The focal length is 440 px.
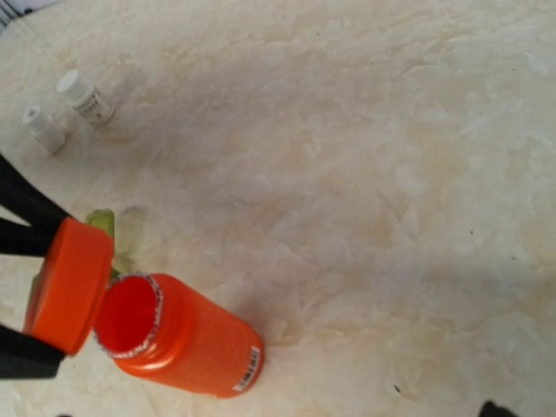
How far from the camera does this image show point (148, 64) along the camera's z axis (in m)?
0.476

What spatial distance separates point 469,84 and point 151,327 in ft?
0.892

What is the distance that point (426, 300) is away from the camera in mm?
247

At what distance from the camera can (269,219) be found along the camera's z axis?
1.037ft

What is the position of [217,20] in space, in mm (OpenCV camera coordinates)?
(-62, -208, 467)

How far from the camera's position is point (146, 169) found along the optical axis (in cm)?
39.2

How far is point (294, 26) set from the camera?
16.17 inches

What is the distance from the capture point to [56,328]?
0.438 ft

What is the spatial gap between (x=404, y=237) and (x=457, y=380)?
0.092 m

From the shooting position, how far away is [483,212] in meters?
0.258

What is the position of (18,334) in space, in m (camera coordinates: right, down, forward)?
(-0.082, 0.041, 0.128)

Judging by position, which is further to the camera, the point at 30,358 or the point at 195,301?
the point at 195,301

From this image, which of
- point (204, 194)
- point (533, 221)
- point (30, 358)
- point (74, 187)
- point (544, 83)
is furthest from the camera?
point (74, 187)

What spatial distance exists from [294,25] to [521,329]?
0.331 meters

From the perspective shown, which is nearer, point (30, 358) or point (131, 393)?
point (30, 358)

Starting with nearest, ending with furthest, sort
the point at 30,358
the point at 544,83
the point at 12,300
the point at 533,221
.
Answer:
the point at 30,358
the point at 533,221
the point at 544,83
the point at 12,300

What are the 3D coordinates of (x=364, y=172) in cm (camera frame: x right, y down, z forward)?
(6.3, -2.5, 30.4)

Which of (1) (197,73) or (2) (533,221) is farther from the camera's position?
(1) (197,73)

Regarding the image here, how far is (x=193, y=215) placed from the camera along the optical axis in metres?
0.345

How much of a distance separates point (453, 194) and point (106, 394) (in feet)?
0.913

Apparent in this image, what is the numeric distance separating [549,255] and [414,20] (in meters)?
0.231

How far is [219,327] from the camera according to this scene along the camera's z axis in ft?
0.710

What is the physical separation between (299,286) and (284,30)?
258mm
